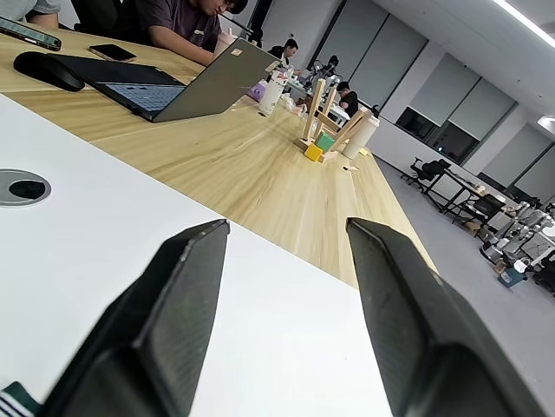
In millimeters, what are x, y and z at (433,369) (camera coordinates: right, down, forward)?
(31, 30, 54)

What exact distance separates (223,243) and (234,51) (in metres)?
0.523

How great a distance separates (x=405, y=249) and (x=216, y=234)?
5.7cm

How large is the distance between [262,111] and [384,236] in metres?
1.270

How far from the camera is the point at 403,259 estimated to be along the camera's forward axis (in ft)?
0.215

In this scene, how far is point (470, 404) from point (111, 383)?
0.222 feet

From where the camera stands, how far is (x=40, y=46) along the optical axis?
54.4 cm

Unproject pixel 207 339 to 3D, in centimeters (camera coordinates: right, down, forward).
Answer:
(-2.2, 3.6, 8.1)

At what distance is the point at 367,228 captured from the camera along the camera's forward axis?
81mm

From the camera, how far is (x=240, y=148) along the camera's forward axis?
2.221ft

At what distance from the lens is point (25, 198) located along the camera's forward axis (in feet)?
0.821

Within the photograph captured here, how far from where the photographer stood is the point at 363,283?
8.3cm

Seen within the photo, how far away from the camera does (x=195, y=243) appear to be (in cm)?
7.1

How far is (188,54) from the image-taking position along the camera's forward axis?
1245 mm

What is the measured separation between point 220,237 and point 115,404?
0.053 meters

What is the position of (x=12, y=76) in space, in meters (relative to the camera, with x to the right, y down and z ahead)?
(-0.427, -0.231, 0.407)

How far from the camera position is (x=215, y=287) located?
0.292 feet
